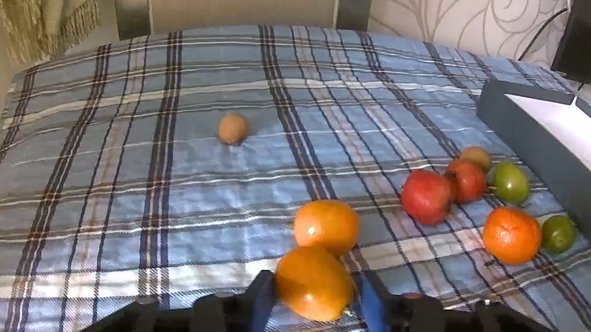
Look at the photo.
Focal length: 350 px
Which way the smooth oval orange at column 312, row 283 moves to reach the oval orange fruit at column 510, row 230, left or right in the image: right.
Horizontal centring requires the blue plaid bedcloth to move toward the right.
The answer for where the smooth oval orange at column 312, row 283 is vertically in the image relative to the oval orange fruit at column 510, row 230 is down.
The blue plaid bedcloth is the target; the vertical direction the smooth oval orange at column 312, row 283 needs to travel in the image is up.
